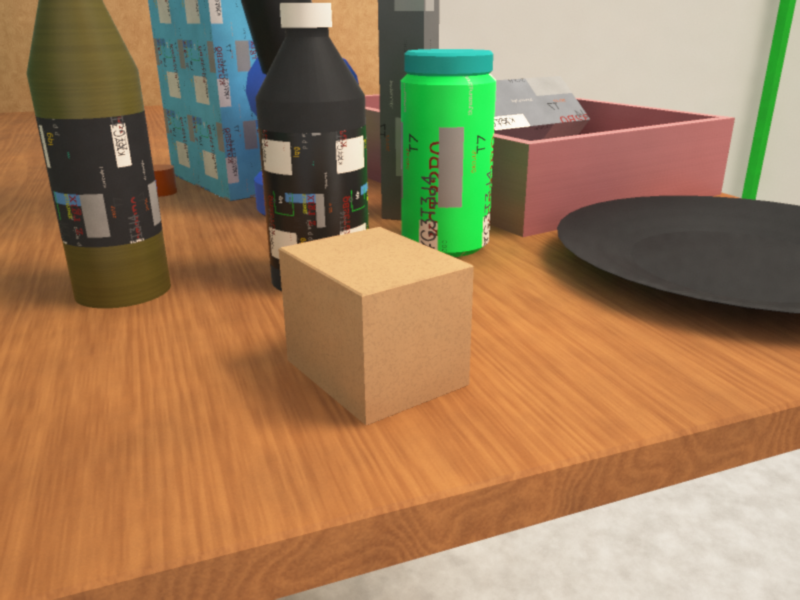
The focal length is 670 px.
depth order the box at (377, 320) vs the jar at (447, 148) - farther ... the jar
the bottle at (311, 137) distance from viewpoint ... 0.393 m
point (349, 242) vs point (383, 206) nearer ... point (349, 242)
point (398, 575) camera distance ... 1.359 m
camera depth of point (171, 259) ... 0.501 m
